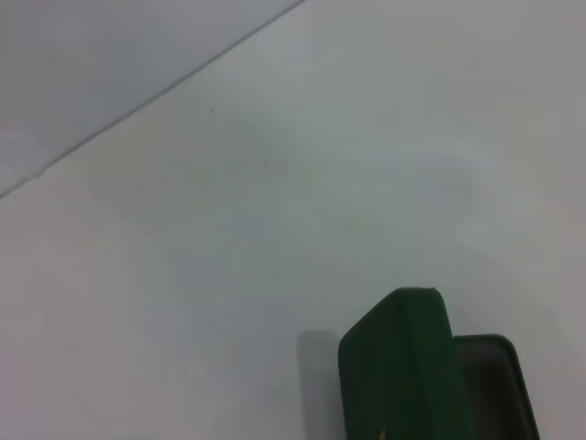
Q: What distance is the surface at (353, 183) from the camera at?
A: approx. 32.9 centimeters
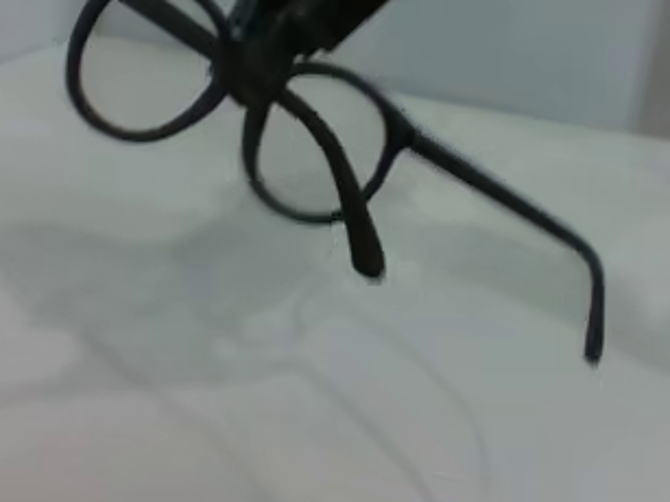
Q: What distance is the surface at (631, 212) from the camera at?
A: approx. 72.6 centimeters
